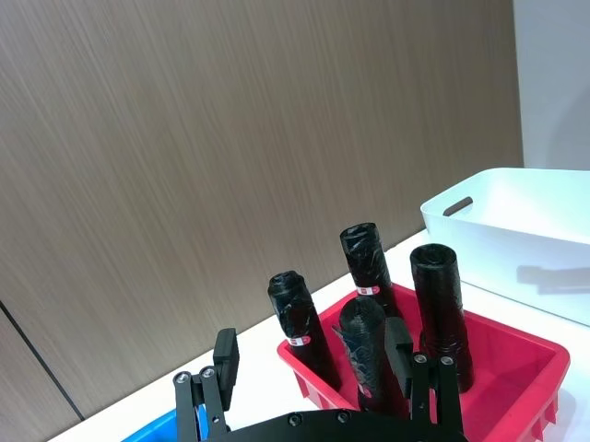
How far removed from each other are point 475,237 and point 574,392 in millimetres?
199

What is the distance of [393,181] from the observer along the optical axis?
2.266 ft

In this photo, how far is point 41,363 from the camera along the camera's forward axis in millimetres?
475

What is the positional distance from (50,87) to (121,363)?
381mm

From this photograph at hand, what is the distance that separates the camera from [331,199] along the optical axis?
2.087ft

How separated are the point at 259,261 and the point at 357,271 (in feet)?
0.69

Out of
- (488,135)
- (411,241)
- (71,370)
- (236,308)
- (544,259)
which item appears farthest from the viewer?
(488,135)

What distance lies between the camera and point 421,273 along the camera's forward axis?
335 millimetres

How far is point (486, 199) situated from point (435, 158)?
5.36 inches

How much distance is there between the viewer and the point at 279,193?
1.937 feet

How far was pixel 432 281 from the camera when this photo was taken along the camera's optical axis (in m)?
0.33

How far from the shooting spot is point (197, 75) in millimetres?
502

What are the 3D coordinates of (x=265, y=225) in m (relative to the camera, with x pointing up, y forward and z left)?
(-0.015, 0.589, 0.050)

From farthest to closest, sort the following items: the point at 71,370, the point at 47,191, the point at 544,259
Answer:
the point at 71,370, the point at 47,191, the point at 544,259

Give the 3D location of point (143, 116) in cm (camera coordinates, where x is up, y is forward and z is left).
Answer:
(13.2, 48.1, 20.4)

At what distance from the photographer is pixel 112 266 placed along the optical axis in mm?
496

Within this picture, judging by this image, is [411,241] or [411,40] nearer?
[411,40]

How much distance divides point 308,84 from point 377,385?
1.478 ft

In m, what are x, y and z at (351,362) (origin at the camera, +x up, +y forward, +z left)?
(-0.121, 0.299, -0.046)

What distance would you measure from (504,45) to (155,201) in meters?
0.76

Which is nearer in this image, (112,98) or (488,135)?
(112,98)

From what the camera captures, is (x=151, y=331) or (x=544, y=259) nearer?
(x=544, y=259)

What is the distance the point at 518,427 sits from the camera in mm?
267
